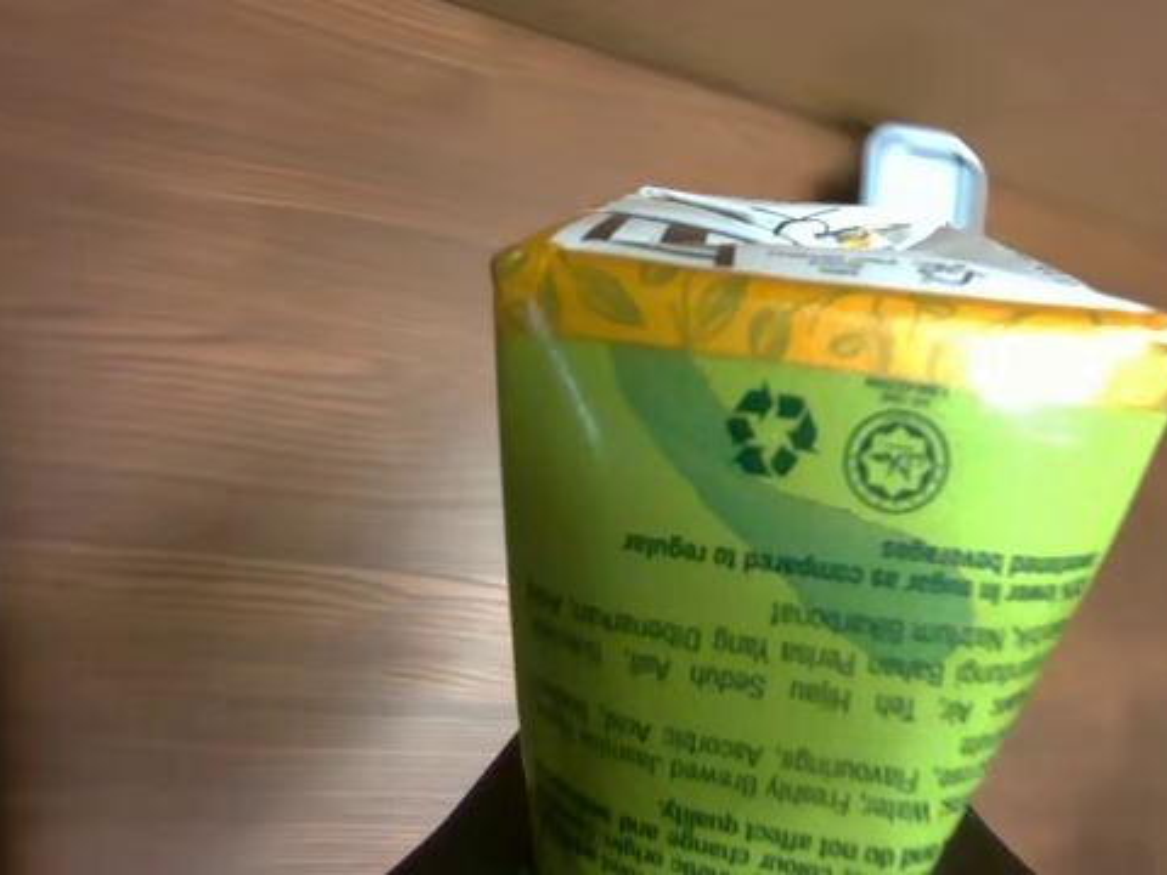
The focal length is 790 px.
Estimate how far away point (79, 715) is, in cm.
39.4
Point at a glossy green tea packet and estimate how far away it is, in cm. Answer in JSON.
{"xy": [835, 409], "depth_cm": 4.9}
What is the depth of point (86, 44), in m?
0.45
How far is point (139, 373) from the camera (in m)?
0.43
